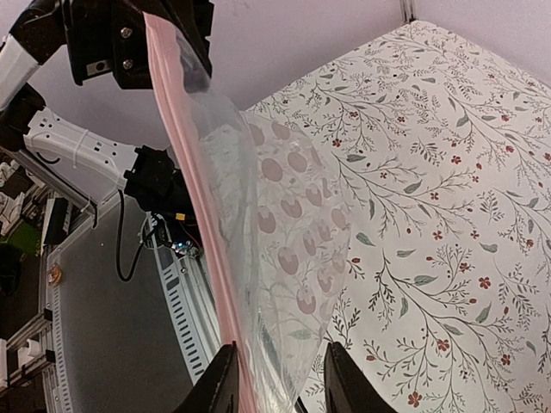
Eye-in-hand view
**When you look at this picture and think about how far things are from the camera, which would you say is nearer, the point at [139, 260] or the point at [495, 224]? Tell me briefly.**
Going with the point at [495, 224].

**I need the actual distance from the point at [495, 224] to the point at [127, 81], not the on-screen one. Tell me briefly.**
Approximately 44.4 cm.

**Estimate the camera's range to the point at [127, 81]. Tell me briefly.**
Its depth is about 15.2 cm.

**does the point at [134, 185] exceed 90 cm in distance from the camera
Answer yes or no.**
No.

